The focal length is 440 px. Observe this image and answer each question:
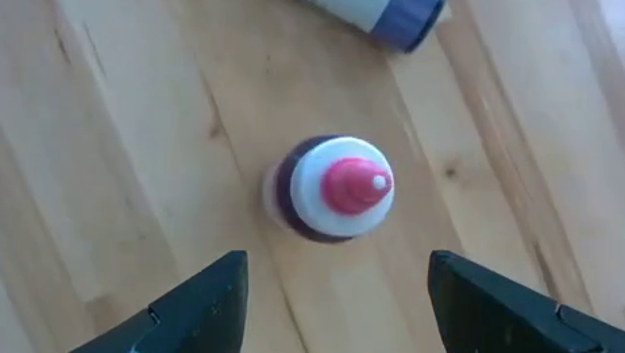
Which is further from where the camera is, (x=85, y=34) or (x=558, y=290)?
(x=558, y=290)

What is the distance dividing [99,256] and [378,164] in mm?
146

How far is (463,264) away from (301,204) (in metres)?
0.04

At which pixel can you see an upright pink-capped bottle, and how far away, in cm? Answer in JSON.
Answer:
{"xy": [331, 190], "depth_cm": 11.0}

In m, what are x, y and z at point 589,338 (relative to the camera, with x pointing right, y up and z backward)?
(0.041, -0.024, -0.063)

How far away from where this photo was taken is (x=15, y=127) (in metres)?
0.19

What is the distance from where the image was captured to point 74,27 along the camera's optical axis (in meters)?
0.20

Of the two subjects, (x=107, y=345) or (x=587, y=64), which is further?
(x=587, y=64)

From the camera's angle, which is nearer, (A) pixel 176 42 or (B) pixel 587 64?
(A) pixel 176 42

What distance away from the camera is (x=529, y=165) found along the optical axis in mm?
238

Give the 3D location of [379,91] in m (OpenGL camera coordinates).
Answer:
(0.034, 0.043, -0.225)

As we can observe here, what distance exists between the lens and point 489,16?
23.9 centimetres

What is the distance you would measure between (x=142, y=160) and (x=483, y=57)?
0.18 metres

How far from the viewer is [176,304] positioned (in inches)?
2.93

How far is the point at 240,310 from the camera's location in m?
0.09

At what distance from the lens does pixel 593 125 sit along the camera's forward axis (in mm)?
247

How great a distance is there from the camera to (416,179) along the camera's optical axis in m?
0.23
